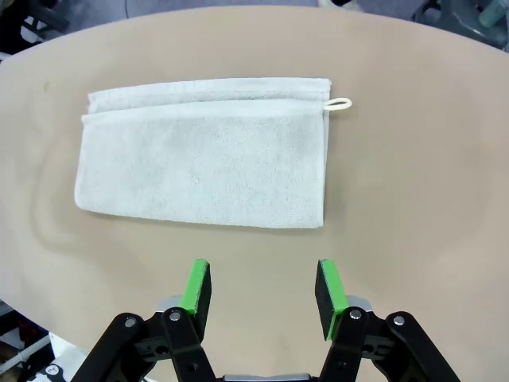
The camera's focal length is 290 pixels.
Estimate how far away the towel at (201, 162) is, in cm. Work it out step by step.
True size ~ 18.5 cm
Edges: (199, 222), (204, 81)
Size in pixels = sqrt((204 - 199)**2 + (222 - 81)**2) = 141 px
Distance = focal length * true size / size in pixels = 290 * 18.5 / 141 = 38.0 cm
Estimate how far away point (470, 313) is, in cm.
30.7
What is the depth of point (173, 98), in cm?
36.5
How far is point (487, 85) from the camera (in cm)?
28.3
